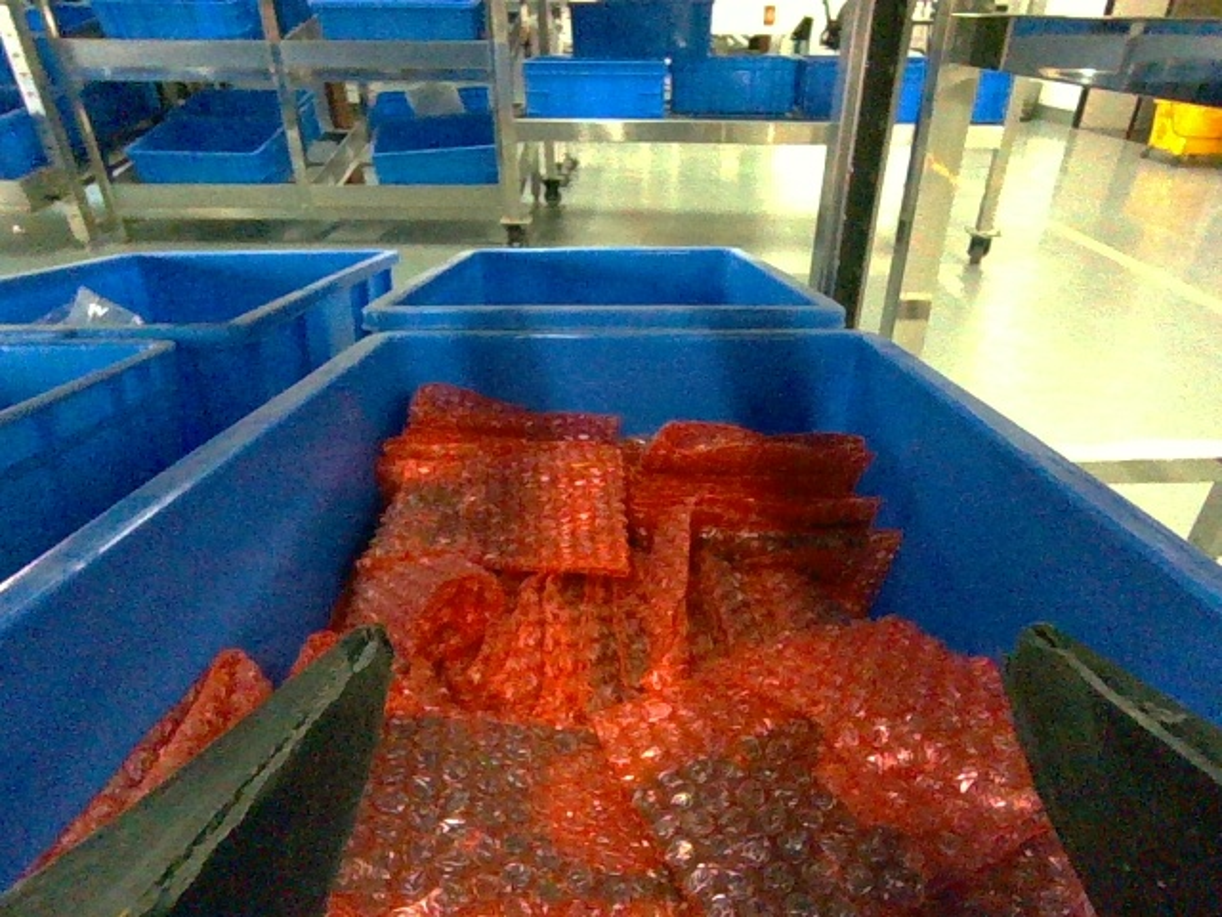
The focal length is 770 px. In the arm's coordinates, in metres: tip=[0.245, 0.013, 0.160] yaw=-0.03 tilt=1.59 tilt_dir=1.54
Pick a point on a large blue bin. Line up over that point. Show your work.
Large blue bin: pixel (231, 553)
Where the gripper would land: below the picture
Offset right in the picture ≈ -0.166 m
Offset up in the picture ≈ 0.170 m
Picture right, in the arm's axes = (cos(yaw), sin(yaw)) = (cos(-0.03), sin(-0.03)) = (1.000, -0.030)
Picture up, in the arm's axes = (-sin(yaw), cos(yaw)) = (0.030, 1.000)
Move = offset right × picture right + offset up × picture up = -0.166 × (1.000, -0.030) + 0.170 × (0.030, 1.000) = (-0.161, 0.175) m
New position = tip + move = (0.245, 0.013) + (-0.161, 0.175) = (0.084, 0.188) m
Length of the move = √((-0.161)² + 0.175²) = 0.238 m
Lined up to begin with (within 0.02 m)? 0.238 ≥ 0.02, so no
